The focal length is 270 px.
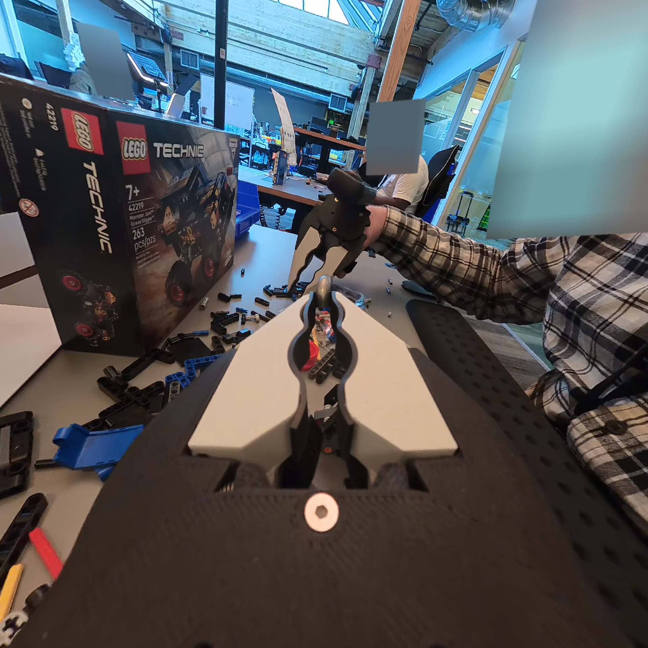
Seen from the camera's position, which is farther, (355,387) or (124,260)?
(124,260)

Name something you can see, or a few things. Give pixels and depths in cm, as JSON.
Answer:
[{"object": "plaid sleeve", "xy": [456, 266], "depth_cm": 43.1}, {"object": "lego box", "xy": [140, 217], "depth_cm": 20.5}]

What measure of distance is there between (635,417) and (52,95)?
465mm

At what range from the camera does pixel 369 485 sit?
200mm

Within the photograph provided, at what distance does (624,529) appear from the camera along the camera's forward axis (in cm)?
19.9

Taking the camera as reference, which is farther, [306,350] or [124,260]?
[124,260]

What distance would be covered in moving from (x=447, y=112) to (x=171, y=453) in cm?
643.7

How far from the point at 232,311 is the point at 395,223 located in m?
0.28

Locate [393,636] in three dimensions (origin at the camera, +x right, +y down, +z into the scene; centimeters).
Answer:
(0.9, 4.2, 3.7)

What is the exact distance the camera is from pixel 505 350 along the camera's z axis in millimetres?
2023

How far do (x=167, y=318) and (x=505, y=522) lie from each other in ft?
0.99

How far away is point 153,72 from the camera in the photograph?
236.6 centimetres

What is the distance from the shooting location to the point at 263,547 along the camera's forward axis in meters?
0.04

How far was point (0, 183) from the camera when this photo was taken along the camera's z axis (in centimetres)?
17.6

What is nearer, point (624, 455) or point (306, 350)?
point (306, 350)

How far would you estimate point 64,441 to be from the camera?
0.16 meters

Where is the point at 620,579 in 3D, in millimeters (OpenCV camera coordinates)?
(185, 159, 169)

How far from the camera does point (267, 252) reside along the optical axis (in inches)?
22.11
